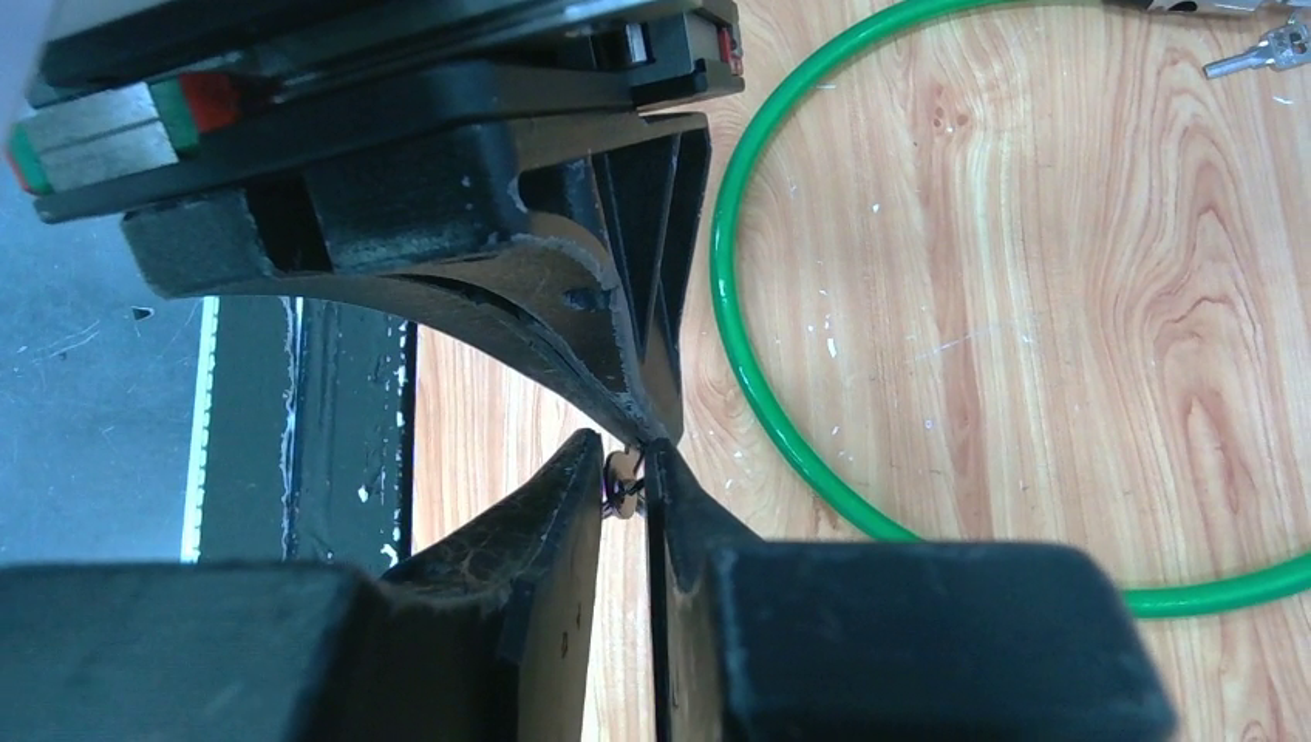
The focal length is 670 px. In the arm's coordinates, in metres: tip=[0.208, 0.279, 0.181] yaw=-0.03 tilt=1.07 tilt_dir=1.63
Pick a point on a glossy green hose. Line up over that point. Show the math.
Glossy green hose: at (1271, 583)
Spot straight below the gripper: (694, 470)
Offset right in the picture ≈ 0.222 m
Offset up in the picture ≈ -0.045 m
Picture right, in the arm's axes = (cos(yaw), sin(yaw)) = (cos(-0.03), sin(-0.03)) = (1.000, -0.030)
Picture up, in the arm's axes = (-sin(yaw), cos(yaw)) = (0.030, 1.000)
Move = offset right · picture right + offset up · picture up = 0.222 · (1.000, -0.030) + (-0.045) · (0.030, 1.000) = (0.221, -0.052) m
Target = tip + move = (0.208, 0.279) + (0.221, -0.052) = (0.429, 0.227) m
Length of the move = √(0.221² + (-0.052)²) = 0.227 m
Lined up to begin with (within 0.02 m)? 0.227 ≥ 0.02, so no
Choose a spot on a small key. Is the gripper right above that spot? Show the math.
Small key: at (1280, 53)
Spot straight below the gripper: (694, 470)
Offset right in the picture ≈ 0.261 m
Offset up in the picture ≈ 0.178 m
Picture right, in the arm's axes = (cos(yaw), sin(yaw)) = (cos(-0.03), sin(-0.03)) = (1.000, -0.030)
Picture up, in the arm's axes = (-sin(yaw), cos(yaw)) = (0.030, 1.000)
Move = offset right · picture right + offset up · picture up = 0.261 · (1.000, -0.030) + 0.178 · (0.030, 1.000) = (0.266, 0.170) m
Target = tip + move = (0.208, 0.279) + (0.266, 0.170) = (0.474, 0.449) m
Length of the move = √(0.266² + 0.170²) = 0.316 m
Lined up (within 0.02 m)? 0.316 ≥ 0.02, so no
